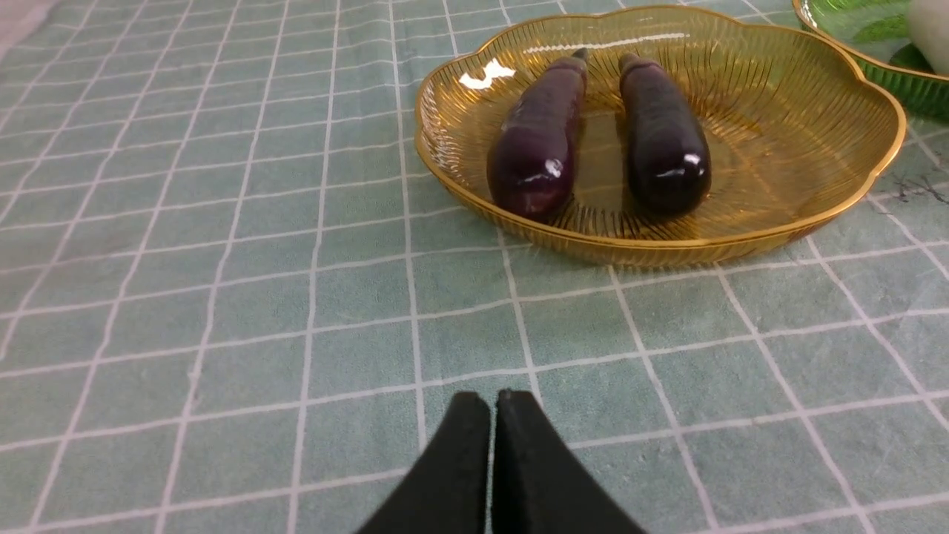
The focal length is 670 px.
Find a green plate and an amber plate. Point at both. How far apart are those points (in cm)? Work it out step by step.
Green plate: pixel (861, 23), depth: about 47.8 cm
Amber plate: pixel (802, 123), depth: about 38.8 cm
Difference across the image: about 12.6 cm
Depth difference = 47.8 - 38.8 = 9.0 cm
Straight-line distance = sqrt(difference across the image^2 + depth difference^2) = sqrt(12.6^2 + 9.0^2) = 15.5 cm
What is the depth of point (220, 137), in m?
0.449
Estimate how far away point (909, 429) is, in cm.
24.5
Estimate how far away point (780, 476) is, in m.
0.235
